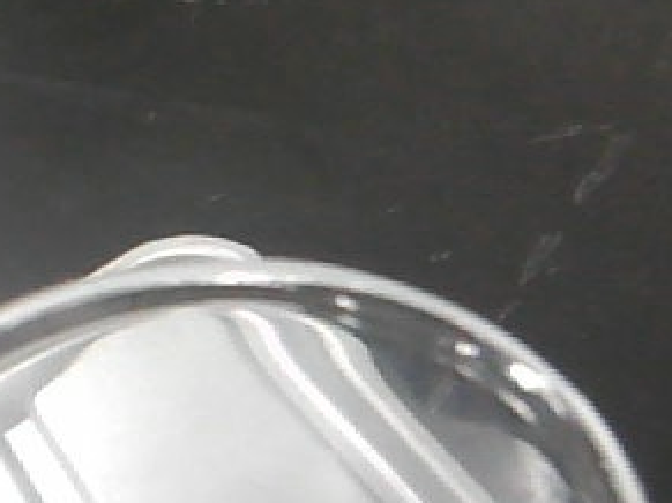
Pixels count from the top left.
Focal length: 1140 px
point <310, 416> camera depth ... 21 centimetres.
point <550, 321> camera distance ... 20 centimetres.
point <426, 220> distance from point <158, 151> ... 6 centimetres.
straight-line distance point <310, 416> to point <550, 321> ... 5 centimetres.
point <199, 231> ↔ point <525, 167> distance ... 6 centimetres.
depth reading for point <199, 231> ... 22 centimetres.
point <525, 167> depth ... 23 centimetres.
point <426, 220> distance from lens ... 22 centimetres.
